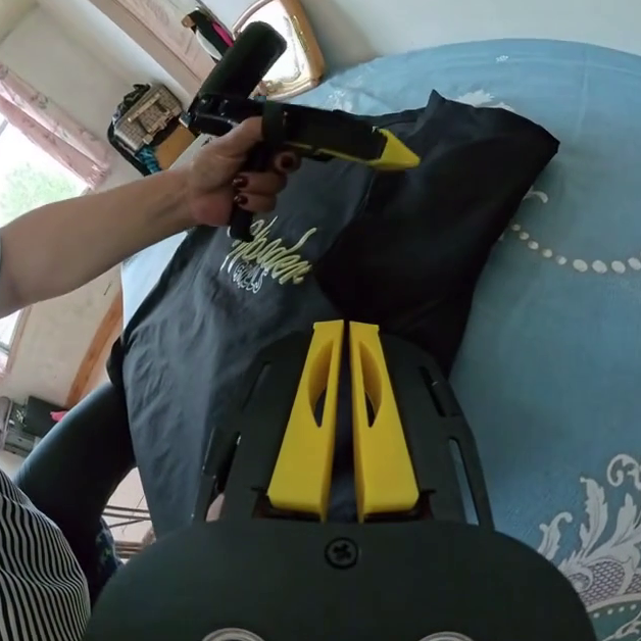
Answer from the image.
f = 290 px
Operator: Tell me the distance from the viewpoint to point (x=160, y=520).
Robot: 278 mm
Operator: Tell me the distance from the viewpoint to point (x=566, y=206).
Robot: 184 mm
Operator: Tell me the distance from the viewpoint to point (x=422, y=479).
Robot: 60 mm
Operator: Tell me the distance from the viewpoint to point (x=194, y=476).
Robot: 277 mm
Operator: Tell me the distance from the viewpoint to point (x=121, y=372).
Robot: 554 mm
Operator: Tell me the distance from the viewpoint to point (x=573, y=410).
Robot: 128 mm
